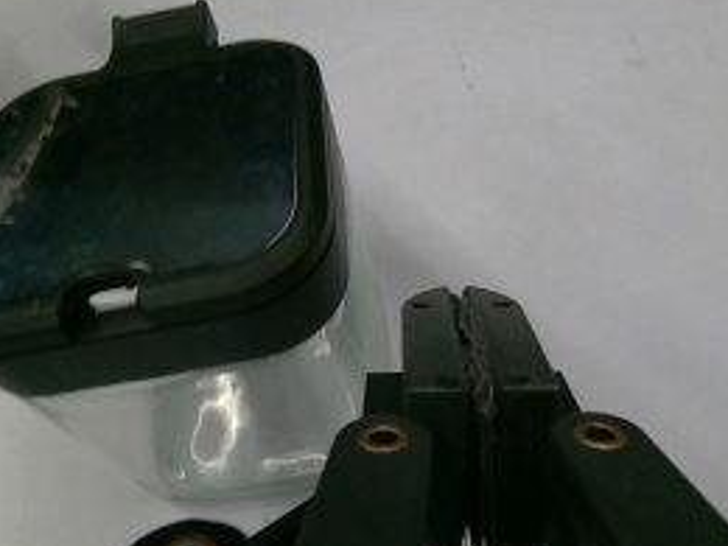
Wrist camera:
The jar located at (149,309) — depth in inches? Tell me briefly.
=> About 3.7 in.
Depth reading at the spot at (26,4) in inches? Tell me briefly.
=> 15.1 in from the camera.
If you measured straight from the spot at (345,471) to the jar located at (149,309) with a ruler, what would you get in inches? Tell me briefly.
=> It comes to 1.8 in.
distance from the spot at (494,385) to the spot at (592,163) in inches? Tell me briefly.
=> My estimate is 6.7 in.
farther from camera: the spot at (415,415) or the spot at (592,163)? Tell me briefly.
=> The spot at (592,163), by depth.
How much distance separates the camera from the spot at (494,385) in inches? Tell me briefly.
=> Somewhere near 2.9 in.
